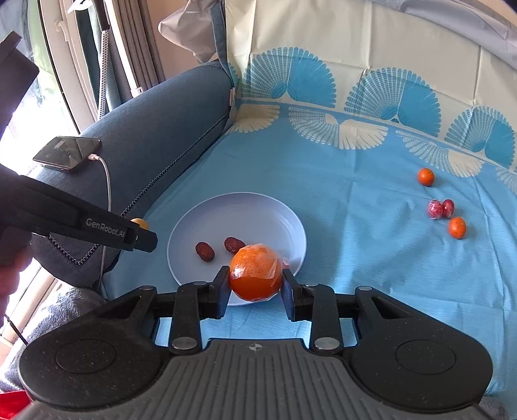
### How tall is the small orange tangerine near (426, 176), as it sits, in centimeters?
The small orange tangerine near (426, 176) rises 2.7 cm from the table.

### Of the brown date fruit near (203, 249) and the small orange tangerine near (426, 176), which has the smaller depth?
Depth-wise, of the brown date fruit near (203, 249) and the small orange tangerine near (426, 176), the nearer is the brown date fruit.

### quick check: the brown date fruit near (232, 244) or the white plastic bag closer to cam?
Comparing how far the brown date fruit near (232, 244) and the white plastic bag are from the camera, the nearer is the brown date fruit.

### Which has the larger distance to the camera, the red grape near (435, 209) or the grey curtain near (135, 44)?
Of the red grape near (435, 209) and the grey curtain near (135, 44), the more distant from the viewpoint is the grey curtain.

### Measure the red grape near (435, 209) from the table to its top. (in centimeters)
The red grape near (435, 209) rises 2.4 cm from the table.

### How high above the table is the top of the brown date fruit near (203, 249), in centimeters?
Measured up from the table, the highest point of the brown date fruit near (203, 249) is at 2.5 cm.

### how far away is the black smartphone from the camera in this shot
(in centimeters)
Seen from the camera, the black smartphone lies at a depth of 30.0 cm.

